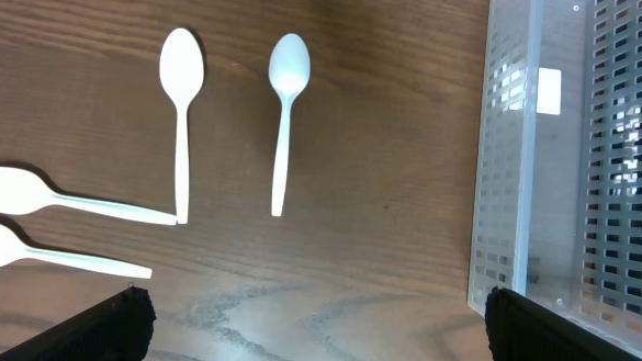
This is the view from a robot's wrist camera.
How far does the spot at (x=168, y=267) lie from the point of view of this shot? (Unit: m) Round it. Leave out the unit. 0.31
what is distance of the spot at (x=134, y=30) to the camera
(Unit: m) Round it. Leave out the unit. 0.32
0.25 m — is the spot at (x=192, y=222) closer than that to the camera? Yes or no? No
Please report the distance between the lens and the spot at (x=340, y=351). (Unit: m) Round it. Leave out the unit. 0.31
